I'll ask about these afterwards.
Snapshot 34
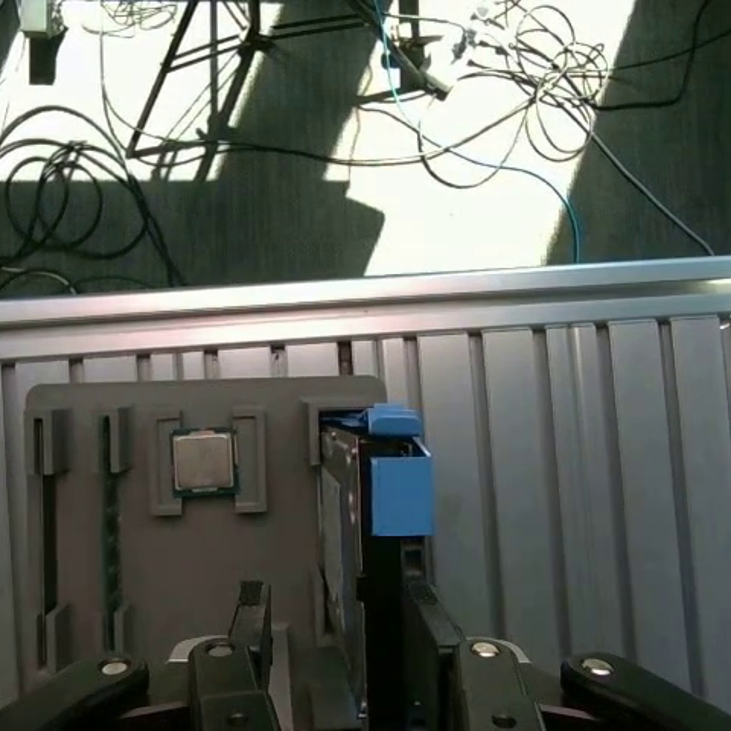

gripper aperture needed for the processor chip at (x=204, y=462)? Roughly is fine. Approx. 34 mm
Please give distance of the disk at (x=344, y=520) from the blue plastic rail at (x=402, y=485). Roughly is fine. Approx. 39 mm
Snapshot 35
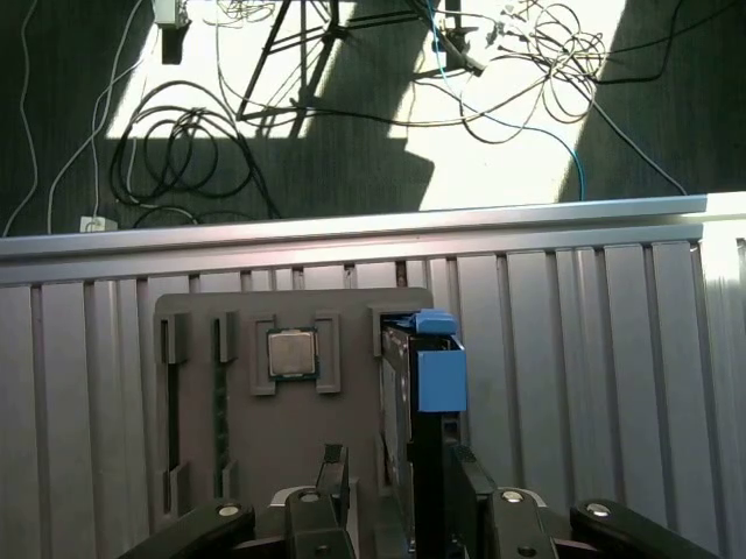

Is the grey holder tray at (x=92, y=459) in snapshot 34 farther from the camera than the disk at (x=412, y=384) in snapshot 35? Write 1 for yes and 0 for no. 1
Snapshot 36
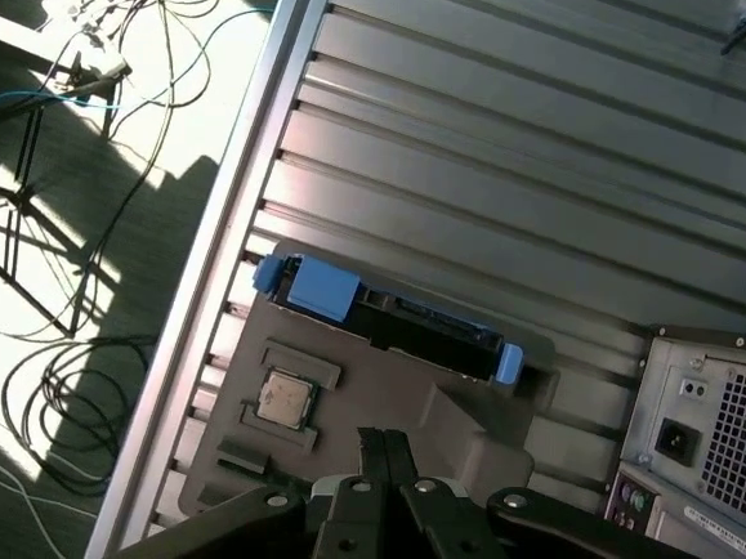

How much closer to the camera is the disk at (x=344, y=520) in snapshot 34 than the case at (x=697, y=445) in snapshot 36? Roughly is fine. 87 mm
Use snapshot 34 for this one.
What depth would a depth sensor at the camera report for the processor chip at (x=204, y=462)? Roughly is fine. Approx. 335 mm
